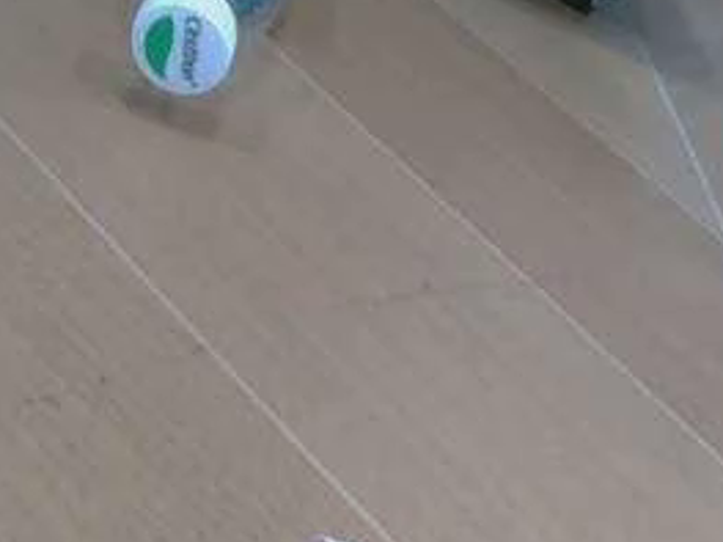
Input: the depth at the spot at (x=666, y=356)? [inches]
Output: Looks like 14.9 inches.
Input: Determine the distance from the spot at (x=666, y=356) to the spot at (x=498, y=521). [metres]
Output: roughly 0.126 metres
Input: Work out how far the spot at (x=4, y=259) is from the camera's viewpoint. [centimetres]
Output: About 27.5 centimetres from the camera.
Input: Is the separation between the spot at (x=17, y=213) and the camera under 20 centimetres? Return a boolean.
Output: false
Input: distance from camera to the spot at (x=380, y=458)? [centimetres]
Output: Its depth is about 28.0 centimetres.
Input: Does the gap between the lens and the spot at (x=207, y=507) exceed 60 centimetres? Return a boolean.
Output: false
